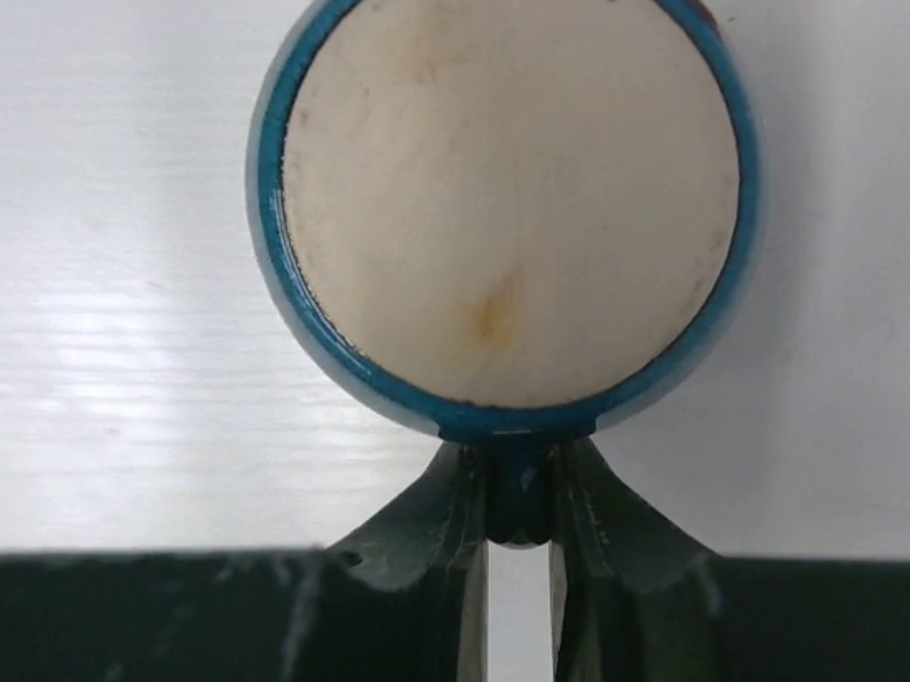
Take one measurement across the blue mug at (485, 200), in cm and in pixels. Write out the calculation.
Physical size ≈ 7.7 cm
Edge pixels: (248, 200), (757, 200)
Size in the image = 757 - 248 = 509 px
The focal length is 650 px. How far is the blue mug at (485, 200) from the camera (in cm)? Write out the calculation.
Depth = focal length × physical size / size in the image = 650 × 7.7 / 509 = 9.8 cm
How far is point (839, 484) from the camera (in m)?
0.166
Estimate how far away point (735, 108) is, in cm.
9.6
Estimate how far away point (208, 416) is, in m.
0.182
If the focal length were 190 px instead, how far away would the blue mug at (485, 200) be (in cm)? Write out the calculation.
Depth = focal length × physical size / size in the image = 190 × 7.7 / 509 = 2.9 cm
